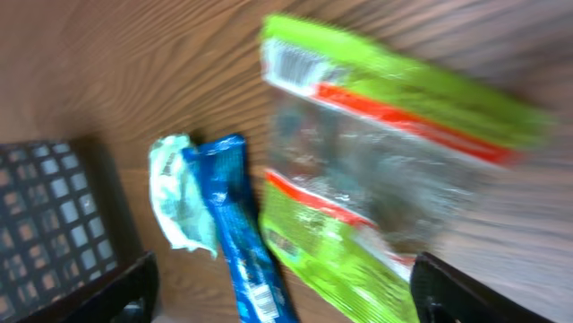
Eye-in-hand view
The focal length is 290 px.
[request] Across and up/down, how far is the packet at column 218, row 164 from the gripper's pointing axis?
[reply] Left: 0.054 m, then down: 0.030 m
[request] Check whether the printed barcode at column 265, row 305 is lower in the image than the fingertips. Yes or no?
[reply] Yes
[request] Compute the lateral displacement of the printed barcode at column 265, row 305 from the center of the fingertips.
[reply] Left: 0.017 m
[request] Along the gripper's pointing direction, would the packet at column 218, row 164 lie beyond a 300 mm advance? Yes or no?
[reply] No
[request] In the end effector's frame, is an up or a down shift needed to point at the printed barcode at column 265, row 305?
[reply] Down
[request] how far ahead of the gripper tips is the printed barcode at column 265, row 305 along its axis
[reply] 0.112 m
